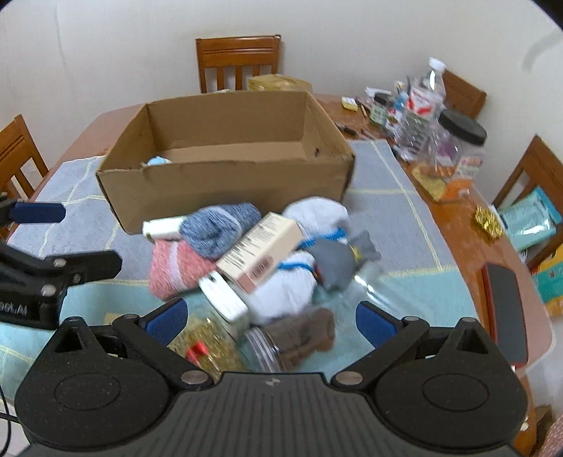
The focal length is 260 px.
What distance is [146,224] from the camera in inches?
10.69

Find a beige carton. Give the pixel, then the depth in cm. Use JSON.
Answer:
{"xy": [260, 251], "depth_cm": 22.7}

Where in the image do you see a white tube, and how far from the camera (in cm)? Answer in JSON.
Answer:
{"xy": [164, 227], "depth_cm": 27.2}

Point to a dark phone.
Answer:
(503, 313)

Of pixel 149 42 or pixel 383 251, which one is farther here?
pixel 149 42

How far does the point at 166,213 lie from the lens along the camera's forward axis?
0.291 metres

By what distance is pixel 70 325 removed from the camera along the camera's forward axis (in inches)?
2.69

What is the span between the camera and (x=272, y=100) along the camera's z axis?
400 mm

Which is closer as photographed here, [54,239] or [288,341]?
[288,341]

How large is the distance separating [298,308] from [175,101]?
0.381 metres

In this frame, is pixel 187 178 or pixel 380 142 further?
pixel 380 142

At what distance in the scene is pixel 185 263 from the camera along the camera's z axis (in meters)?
0.252

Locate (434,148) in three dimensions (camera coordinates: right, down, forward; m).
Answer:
(0.272, -0.157, 0.362)

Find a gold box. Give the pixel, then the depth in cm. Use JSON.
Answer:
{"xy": [278, 83], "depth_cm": 49.3}

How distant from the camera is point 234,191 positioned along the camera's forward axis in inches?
10.89

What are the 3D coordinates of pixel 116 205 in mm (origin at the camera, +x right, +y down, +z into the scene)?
(-190, -43, 276)

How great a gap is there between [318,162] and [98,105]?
1.420m

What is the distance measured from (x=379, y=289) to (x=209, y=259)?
18.8 centimetres

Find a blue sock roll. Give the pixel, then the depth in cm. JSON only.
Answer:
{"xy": [215, 229], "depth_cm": 23.6}

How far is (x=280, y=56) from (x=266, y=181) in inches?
43.46

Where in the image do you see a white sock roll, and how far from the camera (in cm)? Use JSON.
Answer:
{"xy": [317, 214], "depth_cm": 28.7}

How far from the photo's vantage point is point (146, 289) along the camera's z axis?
10.59 inches

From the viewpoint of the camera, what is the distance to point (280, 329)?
206mm
